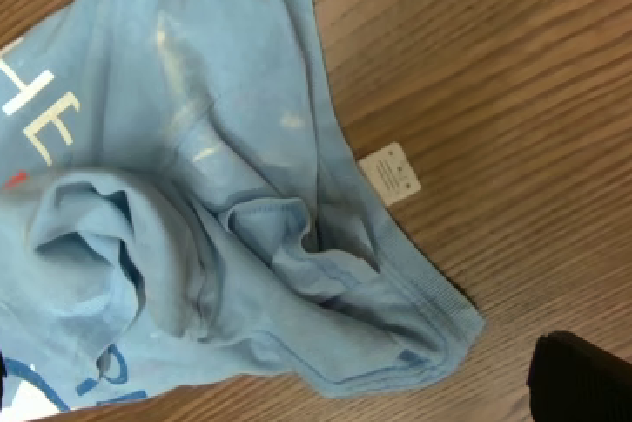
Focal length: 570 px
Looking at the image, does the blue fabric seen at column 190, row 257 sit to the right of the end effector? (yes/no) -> No.
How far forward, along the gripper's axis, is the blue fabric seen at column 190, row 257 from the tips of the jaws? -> Estimated 12.6 cm.
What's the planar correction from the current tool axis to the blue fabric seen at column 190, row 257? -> Go 3.2 cm left and 6.7 cm down.
